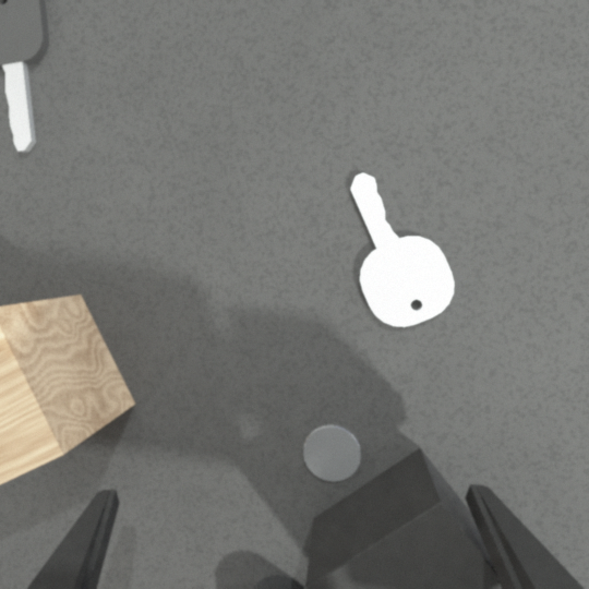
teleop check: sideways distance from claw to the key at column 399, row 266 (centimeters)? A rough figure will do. 4 centimeters right
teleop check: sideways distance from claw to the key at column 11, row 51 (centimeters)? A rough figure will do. 10 centimeters left
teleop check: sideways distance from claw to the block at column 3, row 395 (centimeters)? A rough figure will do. 8 centimeters left
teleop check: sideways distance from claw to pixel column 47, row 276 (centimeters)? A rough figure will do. 9 centimeters left
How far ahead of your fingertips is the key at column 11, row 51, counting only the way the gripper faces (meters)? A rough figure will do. about 0.11 meters
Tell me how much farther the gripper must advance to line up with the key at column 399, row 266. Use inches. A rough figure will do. about 2 inches
